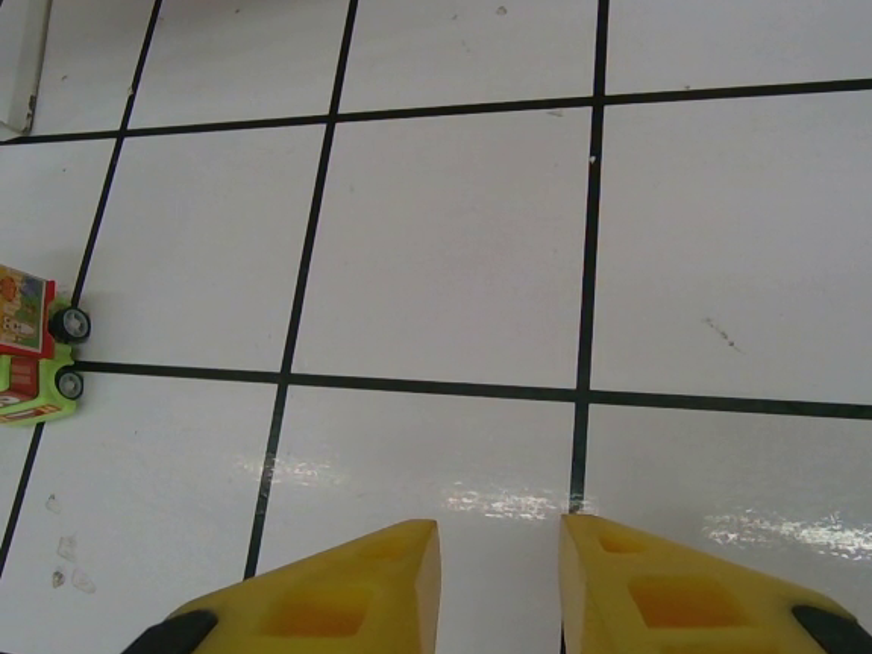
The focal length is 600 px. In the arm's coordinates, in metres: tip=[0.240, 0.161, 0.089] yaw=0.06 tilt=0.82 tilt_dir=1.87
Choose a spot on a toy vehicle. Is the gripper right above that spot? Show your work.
Toy vehicle: pixel (41, 386)
Where the gripper would land: (568, 538)
Offset right in the image ≈ -0.177 m
Offset up in the image ≈ 0.052 m
Image right, in the arm's axes = (cos(yaw), sin(yaw)) = (cos(0.06), sin(0.06)) = (0.998, 0.060)
Image up, in the arm's axes = (-sin(yaw), cos(yaw)) = (-0.060, 0.998)
Move = offset right × image right + offset up × image up = -0.177 × (0.998, 0.060) + 0.052 × (-0.060, 0.998) = (-0.180, 0.041) m
Goal = tip + move = (0.240, 0.161) + (-0.180, 0.041) = (0.060, 0.202) m
Length of the move = √((-0.180)² + 0.041²) = 0.185 m
Lined up (within 0.02 m)? 0.185 ≥ 0.02, so no
